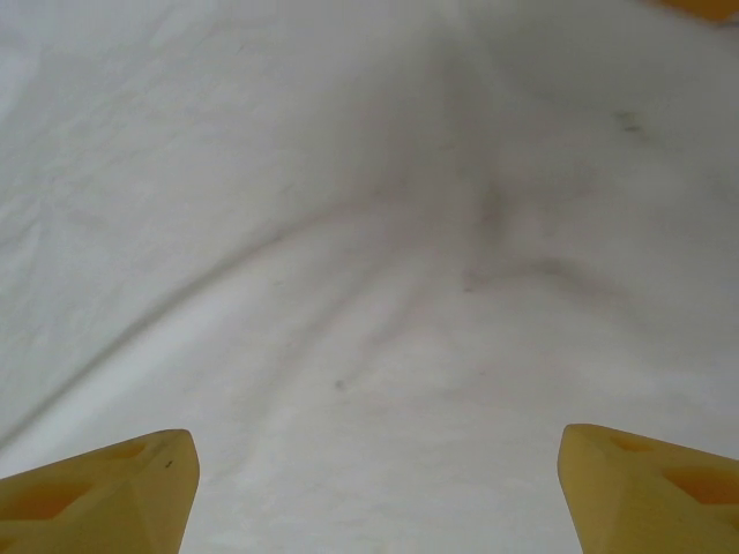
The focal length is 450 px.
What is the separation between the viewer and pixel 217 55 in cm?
23.7

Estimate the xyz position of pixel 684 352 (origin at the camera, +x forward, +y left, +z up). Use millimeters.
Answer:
(149, -104, -25)

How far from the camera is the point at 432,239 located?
185 mm

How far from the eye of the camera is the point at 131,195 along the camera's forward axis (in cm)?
25.6

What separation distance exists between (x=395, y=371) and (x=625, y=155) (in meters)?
0.119

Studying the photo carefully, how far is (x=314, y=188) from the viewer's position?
0.686 ft

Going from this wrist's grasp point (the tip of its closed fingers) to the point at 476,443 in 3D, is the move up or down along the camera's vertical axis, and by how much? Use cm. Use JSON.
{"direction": "down", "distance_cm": 2.9}

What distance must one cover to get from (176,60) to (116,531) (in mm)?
252

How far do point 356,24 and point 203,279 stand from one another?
144 mm

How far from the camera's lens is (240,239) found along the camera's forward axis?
22.4cm

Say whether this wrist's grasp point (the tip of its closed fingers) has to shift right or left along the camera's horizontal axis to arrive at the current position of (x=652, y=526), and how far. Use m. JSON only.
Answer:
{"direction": "right", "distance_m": 0.040}

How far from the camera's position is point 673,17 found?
0.155 meters

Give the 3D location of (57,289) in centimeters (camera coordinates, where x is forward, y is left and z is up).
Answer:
(27.7, 19.6, -0.8)

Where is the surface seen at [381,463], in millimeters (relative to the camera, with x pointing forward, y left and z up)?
(188, -4, -78)

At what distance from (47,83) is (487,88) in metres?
0.289

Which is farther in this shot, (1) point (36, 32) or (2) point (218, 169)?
(1) point (36, 32)

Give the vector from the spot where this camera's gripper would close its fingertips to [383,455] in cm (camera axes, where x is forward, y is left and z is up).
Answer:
(9.4, -0.3, -3.9)

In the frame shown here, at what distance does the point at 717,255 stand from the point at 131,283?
0.271 metres

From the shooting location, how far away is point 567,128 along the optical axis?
0.168 m

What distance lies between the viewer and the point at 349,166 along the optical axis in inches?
7.97

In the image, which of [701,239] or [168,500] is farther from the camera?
[701,239]

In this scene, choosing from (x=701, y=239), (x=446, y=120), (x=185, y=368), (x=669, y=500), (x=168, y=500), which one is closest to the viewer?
(x=669, y=500)

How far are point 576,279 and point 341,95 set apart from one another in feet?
0.426

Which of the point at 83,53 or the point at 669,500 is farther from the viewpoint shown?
the point at 83,53

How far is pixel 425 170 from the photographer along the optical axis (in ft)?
0.618

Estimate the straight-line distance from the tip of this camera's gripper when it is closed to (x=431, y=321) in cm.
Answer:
9.5

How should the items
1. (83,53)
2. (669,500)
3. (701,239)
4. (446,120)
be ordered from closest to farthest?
(669,500) < (701,239) < (446,120) < (83,53)
